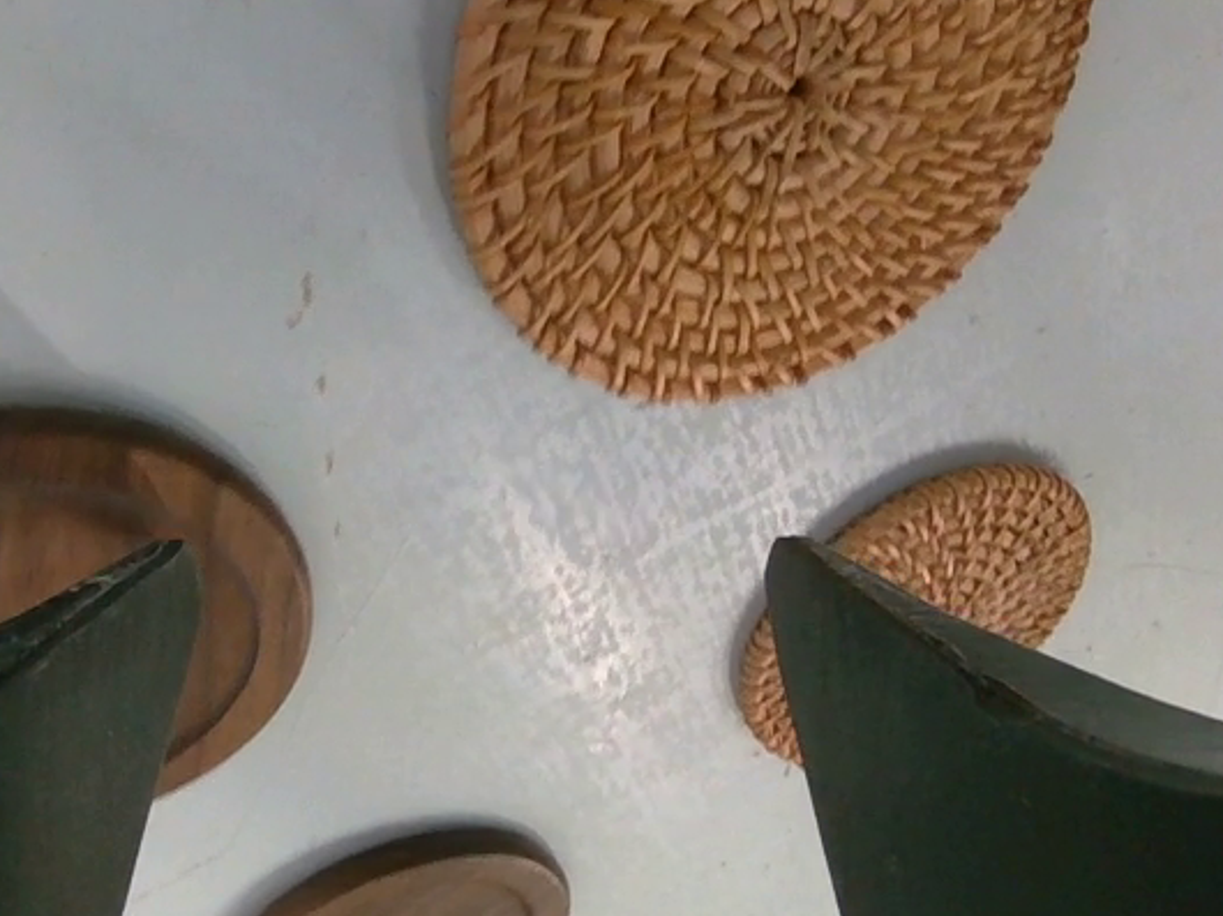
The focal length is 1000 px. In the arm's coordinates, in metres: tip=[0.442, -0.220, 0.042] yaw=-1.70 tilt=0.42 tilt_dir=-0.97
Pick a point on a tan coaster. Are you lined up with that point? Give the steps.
Tan coaster: at (764, 56)
Going straight down, the gripper lands at: (430, 462)
Offset right in the image ≈ 0.049 m
Offset up in the image ≈ 0.066 m
Image right, in the arm's axes = (cos(yaw), sin(yaw)) = (cos(-1.70), sin(-1.70)) = (-0.129, -0.992)
Image up, in the arm's axes = (-sin(yaw), cos(yaw)) = (0.992, -0.129)
Move = offset right × image right + offset up × image up = 0.049 × (-0.129, -0.992) + 0.066 × (0.992, -0.129) = (0.059, -0.057) m
New position = tip + move = (0.442, -0.220) + (0.059, -0.057) = (0.501, -0.277) m
Distance to move = √(0.059² + (-0.057)²) = 0.082 m
Lined up (within 0.02 m)? 0.082 ≥ 0.02, so no
